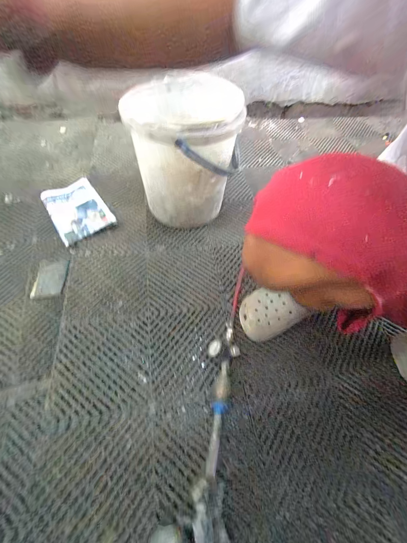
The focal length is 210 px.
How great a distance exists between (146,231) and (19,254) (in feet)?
1.222

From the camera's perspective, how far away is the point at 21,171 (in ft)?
2.793

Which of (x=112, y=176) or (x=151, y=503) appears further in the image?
(x=112, y=176)

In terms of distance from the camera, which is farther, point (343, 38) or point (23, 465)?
point (23, 465)

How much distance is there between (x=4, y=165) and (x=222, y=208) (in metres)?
0.862

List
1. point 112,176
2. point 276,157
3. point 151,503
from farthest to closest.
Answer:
point 276,157
point 112,176
point 151,503

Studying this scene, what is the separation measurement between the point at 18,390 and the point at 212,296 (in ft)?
1.577

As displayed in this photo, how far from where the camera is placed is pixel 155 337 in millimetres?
522

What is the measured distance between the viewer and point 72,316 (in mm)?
518

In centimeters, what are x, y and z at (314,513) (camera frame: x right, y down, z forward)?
(20.5, 44.7, 39.4)

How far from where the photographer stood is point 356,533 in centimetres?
38.2

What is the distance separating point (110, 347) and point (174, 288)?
0.693 feet

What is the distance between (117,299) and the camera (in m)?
0.559

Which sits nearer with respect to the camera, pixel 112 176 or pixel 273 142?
pixel 112 176

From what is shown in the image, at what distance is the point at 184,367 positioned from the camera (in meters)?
0.498

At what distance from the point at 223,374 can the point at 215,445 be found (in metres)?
0.119

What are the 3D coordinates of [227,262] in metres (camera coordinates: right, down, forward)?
(0.074, -0.028, 0.662)

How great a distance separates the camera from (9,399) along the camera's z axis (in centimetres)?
44.7

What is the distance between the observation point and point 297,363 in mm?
528

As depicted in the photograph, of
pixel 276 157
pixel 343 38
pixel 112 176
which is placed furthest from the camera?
pixel 276 157

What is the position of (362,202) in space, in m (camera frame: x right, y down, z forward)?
(0.173, -0.075, 0.230)

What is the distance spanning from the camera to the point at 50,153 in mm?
888

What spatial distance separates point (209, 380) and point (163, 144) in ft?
1.755
